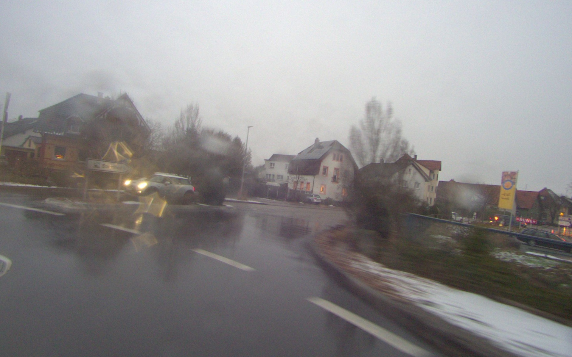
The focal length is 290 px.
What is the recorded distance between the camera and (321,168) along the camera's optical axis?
4881 centimetres

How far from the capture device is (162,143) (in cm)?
2214

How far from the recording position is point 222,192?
1624cm

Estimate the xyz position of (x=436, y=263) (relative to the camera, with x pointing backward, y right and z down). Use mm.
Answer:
(-5914, 2989, 1482)

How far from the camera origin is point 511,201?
3178 centimetres

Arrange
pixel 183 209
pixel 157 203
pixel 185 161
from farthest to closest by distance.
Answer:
pixel 185 161, pixel 183 209, pixel 157 203

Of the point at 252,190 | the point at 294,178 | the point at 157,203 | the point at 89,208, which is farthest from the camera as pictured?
the point at 294,178

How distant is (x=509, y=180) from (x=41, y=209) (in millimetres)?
39518

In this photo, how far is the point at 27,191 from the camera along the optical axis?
12701 mm

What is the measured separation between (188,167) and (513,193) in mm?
33371

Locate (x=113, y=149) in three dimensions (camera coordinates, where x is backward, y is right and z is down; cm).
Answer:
(-2083, -1235, -253)

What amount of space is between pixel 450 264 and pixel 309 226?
43.0m

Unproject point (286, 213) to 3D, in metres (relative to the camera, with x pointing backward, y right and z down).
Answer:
(-19.91, -0.07, 1.76)

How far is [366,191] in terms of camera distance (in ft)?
45.1

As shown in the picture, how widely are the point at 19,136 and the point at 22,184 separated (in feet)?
149

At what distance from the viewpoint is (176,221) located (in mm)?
13559

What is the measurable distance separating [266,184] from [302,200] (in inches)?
435

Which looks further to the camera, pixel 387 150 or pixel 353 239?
pixel 387 150

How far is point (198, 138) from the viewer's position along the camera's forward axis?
22.4 meters

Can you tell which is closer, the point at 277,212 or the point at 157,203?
the point at 157,203

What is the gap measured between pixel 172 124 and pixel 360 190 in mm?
14947

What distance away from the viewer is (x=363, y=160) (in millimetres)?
13059

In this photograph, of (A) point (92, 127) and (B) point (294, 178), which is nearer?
(A) point (92, 127)
